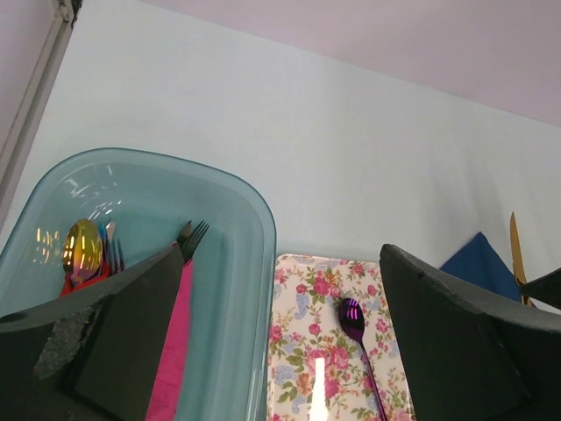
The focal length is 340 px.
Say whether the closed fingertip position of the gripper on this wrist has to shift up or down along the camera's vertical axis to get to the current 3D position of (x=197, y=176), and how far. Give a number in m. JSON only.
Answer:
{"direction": "up", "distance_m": 0.059}

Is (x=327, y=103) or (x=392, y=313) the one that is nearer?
(x=392, y=313)

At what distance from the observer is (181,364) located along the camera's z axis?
0.360 m

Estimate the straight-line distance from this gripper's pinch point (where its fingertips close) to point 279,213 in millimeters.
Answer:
341

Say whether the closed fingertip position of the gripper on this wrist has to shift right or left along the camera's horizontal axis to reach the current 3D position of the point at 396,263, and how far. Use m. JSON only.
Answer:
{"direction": "right", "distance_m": 0.045}

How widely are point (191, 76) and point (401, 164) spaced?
1.247 feet

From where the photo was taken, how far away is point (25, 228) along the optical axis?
0.324 m

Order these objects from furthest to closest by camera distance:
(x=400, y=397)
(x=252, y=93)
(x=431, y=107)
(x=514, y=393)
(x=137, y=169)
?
(x=431, y=107) → (x=252, y=93) → (x=400, y=397) → (x=137, y=169) → (x=514, y=393)

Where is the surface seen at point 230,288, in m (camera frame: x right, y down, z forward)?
(-0.066, 0.094, 0.431)

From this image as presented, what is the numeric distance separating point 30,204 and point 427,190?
570 mm

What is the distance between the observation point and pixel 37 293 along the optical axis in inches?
14.07

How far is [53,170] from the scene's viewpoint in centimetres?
33.7

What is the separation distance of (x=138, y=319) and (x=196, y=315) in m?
0.319

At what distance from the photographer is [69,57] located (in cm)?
46.7

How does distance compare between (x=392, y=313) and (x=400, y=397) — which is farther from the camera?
(x=400, y=397)

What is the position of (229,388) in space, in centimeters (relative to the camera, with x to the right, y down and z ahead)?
(-6.2, 20.2, 39.1)

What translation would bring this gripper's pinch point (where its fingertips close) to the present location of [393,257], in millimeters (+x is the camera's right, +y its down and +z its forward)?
(45, 0, -15)

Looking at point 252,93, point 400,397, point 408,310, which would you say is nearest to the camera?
point 408,310

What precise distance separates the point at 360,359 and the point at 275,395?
0.123 meters

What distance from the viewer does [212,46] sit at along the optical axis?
0.555 metres

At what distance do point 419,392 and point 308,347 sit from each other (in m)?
0.345

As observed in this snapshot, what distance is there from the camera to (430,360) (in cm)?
10.0

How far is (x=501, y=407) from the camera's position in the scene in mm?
71

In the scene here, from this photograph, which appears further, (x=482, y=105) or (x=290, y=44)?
(x=482, y=105)

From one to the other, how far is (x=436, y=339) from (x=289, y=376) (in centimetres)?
35.9

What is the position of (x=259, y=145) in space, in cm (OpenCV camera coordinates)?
(-3.7, -10.3, 52.0)

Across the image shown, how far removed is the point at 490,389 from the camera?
0.071m
